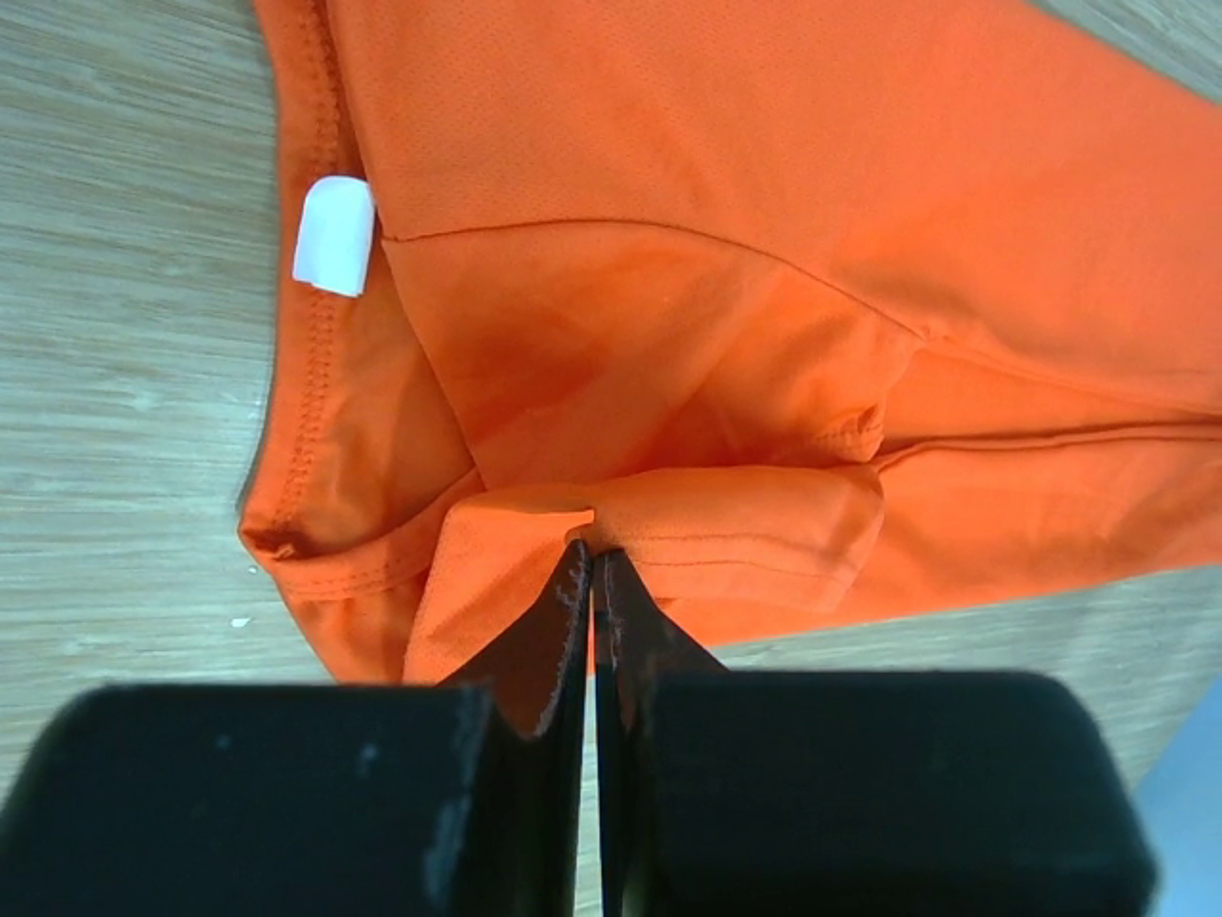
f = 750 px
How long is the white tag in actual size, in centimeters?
2.7 centimeters
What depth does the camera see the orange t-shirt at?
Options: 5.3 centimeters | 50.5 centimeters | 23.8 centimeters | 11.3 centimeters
23.8 centimeters
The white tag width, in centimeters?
1.5 centimeters
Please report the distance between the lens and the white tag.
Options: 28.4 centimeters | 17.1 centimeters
17.1 centimeters
